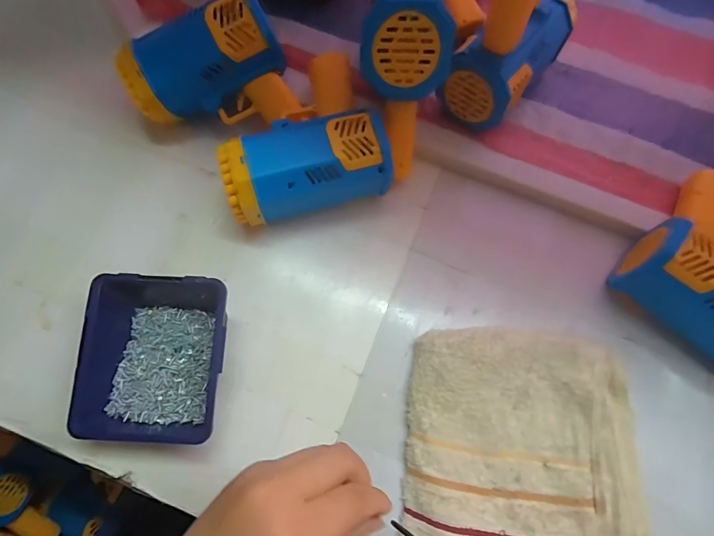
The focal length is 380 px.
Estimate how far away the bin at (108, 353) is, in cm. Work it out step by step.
Endpoints: (146, 275), (146, 443)
True size ≈ 13.9 cm
Size in the image = 443 − 275 = 168 px
Depth = focal length × true size ÷ size in the image = 380 × 13.9 ÷ 168 = 31.4 cm
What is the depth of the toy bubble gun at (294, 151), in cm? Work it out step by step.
Endpoints: (216, 159), (382, 117)
True size ≈ 16.8 cm
Size in the image = √((382 − 216)² + (159 − 117)²) = 171 px
Depth = focal length × true size ÷ size in the image = 380 × 16.8 ÷ 171 = 37.3 cm
